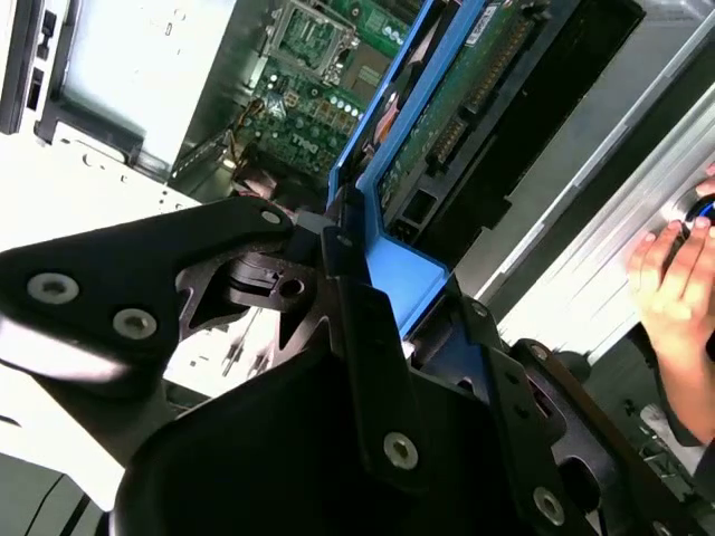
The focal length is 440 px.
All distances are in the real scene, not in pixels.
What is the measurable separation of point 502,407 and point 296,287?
56 mm

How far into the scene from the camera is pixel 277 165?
0.371 meters

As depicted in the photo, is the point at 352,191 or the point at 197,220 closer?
the point at 197,220

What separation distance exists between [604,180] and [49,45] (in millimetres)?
343

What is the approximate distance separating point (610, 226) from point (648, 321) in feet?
0.419

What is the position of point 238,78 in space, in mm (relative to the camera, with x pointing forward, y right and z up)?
(359, -96, 153)

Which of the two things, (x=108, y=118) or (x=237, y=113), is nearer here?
(x=108, y=118)

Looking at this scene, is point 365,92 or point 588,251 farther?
point 588,251

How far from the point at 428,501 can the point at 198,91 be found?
0.273 meters

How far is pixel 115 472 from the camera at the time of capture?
0.201 ft

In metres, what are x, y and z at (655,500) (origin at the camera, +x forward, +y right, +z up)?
(0.088, 0.060, -0.047)

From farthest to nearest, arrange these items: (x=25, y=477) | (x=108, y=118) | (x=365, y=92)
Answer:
(x=25, y=477) → (x=365, y=92) → (x=108, y=118)

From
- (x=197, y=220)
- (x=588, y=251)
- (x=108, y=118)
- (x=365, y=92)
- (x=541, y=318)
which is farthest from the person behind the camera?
(x=541, y=318)

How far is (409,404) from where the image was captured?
7.5 centimetres

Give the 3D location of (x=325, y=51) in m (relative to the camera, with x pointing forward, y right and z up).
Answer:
(0.382, -0.026, 0.186)

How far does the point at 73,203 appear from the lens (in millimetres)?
300

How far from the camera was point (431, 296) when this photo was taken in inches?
5.17

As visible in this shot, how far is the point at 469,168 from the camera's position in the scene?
126 mm

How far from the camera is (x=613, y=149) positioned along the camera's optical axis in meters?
0.272

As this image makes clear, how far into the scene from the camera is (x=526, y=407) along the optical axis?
90mm

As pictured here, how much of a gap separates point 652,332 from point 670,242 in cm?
12.6

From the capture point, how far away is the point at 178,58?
26.3 centimetres

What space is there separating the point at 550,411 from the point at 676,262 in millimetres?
439
